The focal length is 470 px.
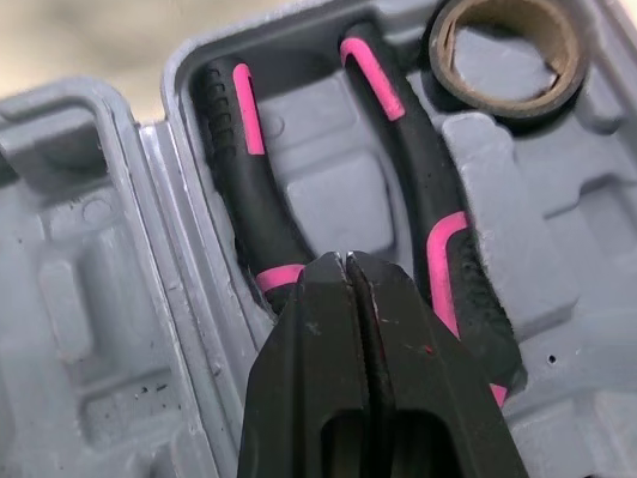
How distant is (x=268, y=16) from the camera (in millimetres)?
116

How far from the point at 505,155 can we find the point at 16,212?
121 mm

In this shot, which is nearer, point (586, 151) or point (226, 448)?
point (226, 448)

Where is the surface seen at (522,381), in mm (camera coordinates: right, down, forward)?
(43, 30, 101)

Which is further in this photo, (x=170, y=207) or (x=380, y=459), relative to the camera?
(x=170, y=207)

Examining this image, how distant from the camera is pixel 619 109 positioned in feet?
0.372

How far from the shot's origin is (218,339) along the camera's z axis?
9.6 cm

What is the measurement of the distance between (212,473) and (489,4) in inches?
4.93

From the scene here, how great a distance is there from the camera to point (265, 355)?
0.068 meters

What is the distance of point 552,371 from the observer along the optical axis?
103 millimetres

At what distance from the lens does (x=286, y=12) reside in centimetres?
11.6

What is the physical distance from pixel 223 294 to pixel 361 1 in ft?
0.269

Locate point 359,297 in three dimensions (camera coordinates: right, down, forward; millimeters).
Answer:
(7, 10, 84)

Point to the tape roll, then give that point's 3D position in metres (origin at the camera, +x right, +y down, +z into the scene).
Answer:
(503, 48), at (0.047, -0.048, 0.119)

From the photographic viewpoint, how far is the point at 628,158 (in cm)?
11.2

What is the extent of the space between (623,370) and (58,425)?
0.124 meters

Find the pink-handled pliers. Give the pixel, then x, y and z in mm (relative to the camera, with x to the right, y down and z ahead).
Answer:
(417, 195), at (23, -10, 110)

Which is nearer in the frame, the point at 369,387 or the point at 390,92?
the point at 369,387

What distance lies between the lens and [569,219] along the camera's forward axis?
0.111m
